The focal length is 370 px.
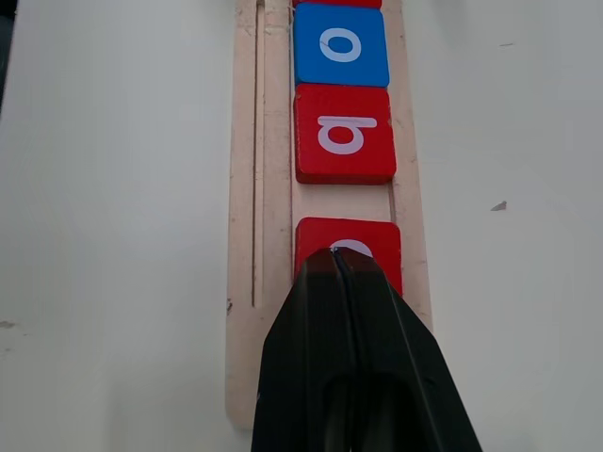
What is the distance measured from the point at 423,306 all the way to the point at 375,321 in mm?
54

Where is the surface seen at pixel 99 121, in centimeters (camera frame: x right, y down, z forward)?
(-6.3, -3.4, 11.8)

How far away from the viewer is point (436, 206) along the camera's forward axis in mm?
128

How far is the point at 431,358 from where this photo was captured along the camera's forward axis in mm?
65

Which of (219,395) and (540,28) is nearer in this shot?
(219,395)

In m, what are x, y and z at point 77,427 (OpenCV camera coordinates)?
(-0.059, 0.054, 0.099)

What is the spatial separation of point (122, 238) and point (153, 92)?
1.95 inches

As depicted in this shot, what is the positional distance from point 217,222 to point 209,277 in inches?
0.67

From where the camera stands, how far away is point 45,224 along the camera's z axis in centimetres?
10.9

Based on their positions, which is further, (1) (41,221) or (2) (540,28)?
(2) (540,28)

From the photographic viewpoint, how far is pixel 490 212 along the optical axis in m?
0.13

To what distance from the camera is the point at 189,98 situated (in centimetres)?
12.3

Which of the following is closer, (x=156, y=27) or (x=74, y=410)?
(x=74, y=410)

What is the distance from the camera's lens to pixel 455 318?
0.394ft

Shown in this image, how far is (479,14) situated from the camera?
14.8 centimetres

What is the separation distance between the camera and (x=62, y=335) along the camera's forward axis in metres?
0.10

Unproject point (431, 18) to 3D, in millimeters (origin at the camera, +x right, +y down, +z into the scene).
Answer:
(53, -82, 144)

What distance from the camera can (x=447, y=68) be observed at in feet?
0.46

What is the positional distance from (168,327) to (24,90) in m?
0.09

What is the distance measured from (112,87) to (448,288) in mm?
129

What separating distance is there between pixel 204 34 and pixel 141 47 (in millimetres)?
22
